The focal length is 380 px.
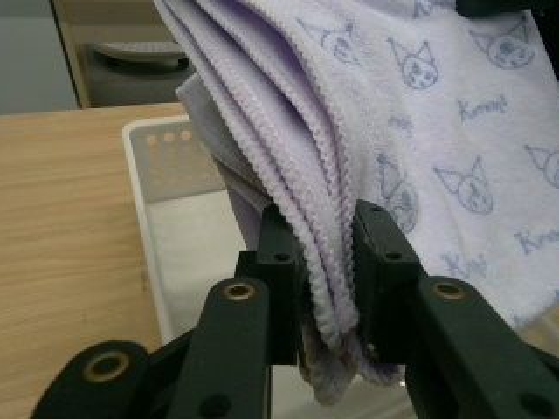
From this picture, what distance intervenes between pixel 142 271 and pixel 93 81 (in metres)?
1.674

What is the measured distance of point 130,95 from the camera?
1636 millimetres

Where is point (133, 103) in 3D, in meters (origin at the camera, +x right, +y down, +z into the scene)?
(-0.611, -0.443, 1.592)

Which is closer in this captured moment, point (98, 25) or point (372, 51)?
point (372, 51)

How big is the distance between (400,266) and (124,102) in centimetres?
172.2

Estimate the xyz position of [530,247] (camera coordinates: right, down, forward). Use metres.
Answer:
(0.109, 0.016, 0.162)

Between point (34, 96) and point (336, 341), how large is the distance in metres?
1.501

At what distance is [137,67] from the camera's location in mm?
1828

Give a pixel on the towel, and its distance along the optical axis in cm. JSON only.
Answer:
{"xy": [437, 149], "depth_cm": 16.3}

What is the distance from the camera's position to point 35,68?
3.988ft

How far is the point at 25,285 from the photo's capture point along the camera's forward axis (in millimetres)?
288

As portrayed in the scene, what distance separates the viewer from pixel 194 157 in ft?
1.164

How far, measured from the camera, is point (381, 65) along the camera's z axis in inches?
6.32

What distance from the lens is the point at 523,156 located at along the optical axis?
0.172m

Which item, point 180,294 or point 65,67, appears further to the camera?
point 65,67

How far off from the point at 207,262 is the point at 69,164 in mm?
195

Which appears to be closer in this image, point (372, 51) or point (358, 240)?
point (358, 240)

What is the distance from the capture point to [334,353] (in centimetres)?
9.2
